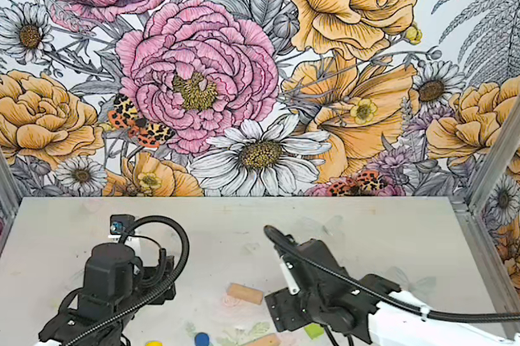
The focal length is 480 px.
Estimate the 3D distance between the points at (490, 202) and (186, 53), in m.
0.846
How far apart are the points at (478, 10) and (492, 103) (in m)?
0.226
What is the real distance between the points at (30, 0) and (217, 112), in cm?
41.6
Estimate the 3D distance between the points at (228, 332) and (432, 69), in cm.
69.1
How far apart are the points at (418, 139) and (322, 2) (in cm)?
42.0
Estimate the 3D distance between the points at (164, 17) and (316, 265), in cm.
57.4
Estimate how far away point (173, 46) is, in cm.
96.1
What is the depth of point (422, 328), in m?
0.552
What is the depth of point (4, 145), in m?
1.129
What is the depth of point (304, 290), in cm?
69.8
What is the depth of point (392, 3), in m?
0.905
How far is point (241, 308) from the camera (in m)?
1.031
